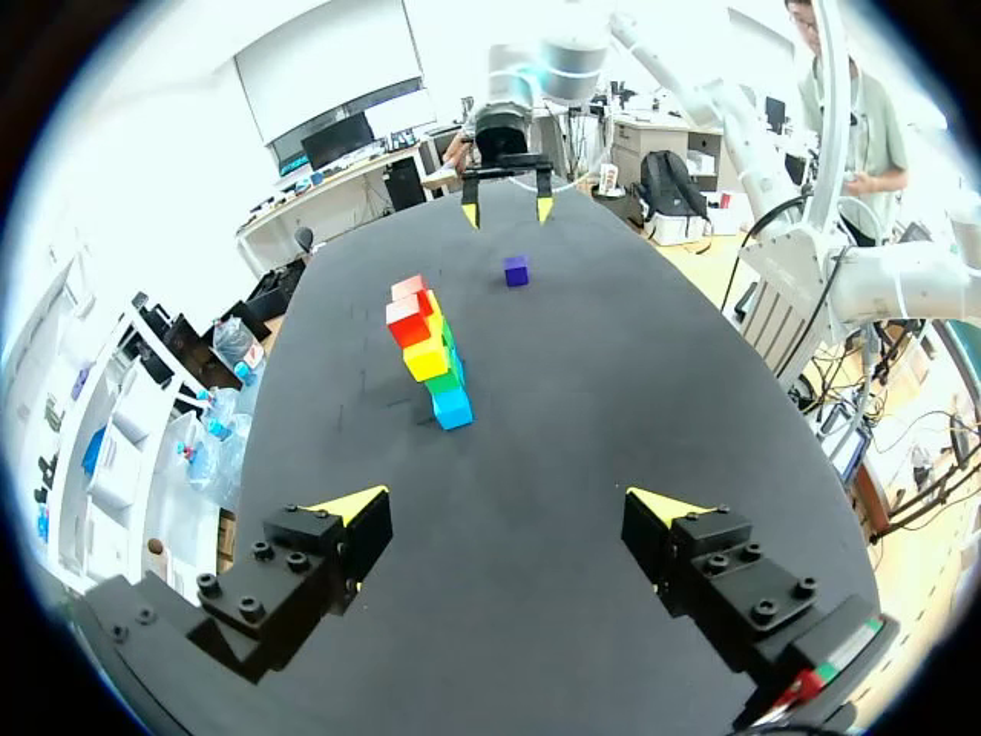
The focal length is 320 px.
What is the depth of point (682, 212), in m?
1.562
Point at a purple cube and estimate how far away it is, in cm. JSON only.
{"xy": [515, 267], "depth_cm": 42.3}
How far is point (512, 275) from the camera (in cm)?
43.1
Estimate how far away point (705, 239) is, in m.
1.704
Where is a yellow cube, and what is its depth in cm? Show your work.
Pixel: (426, 359)
Opposite edges: (404, 348), (442, 341)
Size in the image = sqrt((442 - 404)**2 + (348 - 341)**2) = 39 px
Physical size ~ 3.4 cm
Depth = focal length * physical size / size in the image = 320 * 3.4 / 39 = 27.9 cm
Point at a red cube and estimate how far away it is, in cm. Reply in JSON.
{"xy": [403, 315], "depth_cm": 25.5}
